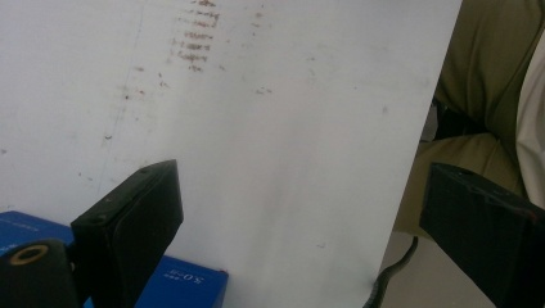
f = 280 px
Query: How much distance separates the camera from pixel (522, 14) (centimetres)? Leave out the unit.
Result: 36.2
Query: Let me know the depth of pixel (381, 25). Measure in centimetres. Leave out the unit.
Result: 27.0
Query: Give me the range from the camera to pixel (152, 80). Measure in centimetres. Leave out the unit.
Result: 28.6
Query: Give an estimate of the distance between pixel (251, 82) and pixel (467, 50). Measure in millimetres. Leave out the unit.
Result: 318
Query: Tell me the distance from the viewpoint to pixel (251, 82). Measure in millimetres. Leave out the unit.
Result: 280
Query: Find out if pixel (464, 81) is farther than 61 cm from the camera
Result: No.
